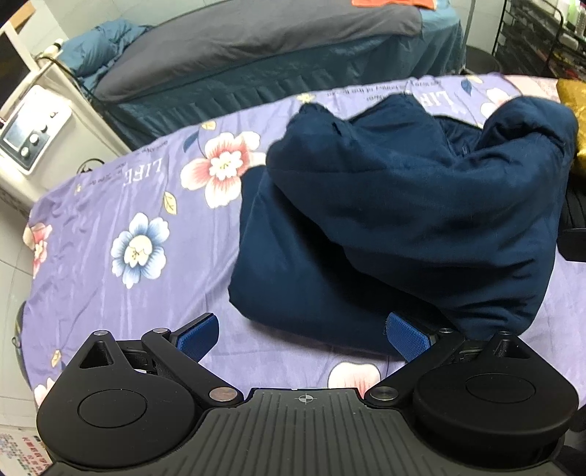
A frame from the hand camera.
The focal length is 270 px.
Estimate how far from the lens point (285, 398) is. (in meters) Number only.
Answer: 0.061
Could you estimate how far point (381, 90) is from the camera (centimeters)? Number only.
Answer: 41.5
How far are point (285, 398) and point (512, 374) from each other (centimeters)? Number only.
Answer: 6.4
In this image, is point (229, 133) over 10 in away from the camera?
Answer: Yes
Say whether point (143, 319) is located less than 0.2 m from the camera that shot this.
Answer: No
